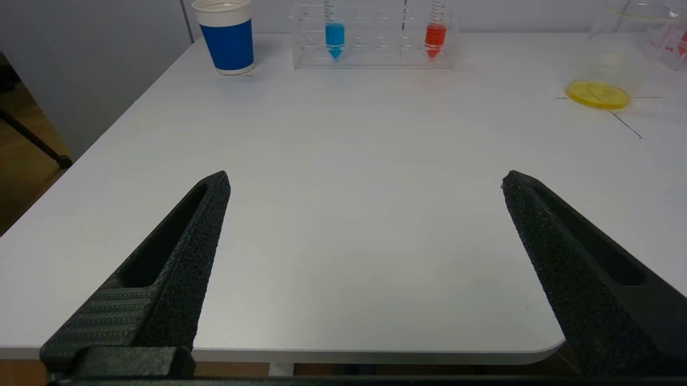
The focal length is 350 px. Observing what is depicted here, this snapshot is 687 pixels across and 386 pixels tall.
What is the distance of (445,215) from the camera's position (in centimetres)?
29.1

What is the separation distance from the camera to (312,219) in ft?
0.952

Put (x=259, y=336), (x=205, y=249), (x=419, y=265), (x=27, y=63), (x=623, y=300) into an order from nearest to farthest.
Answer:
(x=623, y=300)
(x=205, y=249)
(x=259, y=336)
(x=419, y=265)
(x=27, y=63)

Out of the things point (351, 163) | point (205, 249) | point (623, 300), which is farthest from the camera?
point (351, 163)

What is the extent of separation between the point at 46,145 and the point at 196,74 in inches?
72.00

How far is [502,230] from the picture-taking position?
0.277 m

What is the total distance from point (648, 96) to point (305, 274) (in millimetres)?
500

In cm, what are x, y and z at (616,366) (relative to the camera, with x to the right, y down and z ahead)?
(5.5, 3.5, 6.8)

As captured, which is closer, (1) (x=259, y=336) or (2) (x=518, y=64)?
(1) (x=259, y=336)

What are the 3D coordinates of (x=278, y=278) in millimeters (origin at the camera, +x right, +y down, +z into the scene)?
(-44, 63, 248)

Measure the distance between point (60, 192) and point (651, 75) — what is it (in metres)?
0.743

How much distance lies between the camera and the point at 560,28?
0.658 metres

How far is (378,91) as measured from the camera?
0.466 m

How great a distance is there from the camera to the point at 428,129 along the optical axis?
1.282ft

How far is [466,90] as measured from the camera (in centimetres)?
46.4

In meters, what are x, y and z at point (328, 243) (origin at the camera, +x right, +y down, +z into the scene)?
(-0.009, 0.041, 0.271)

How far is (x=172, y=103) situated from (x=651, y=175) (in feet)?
1.766

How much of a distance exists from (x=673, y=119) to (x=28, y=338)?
63.8cm

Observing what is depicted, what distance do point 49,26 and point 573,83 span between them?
3.107 ft

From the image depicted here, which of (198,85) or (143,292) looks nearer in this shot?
(143,292)

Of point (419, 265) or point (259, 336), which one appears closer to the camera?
point (259, 336)

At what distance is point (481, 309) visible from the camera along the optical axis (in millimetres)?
227

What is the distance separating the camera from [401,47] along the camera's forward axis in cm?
54.4
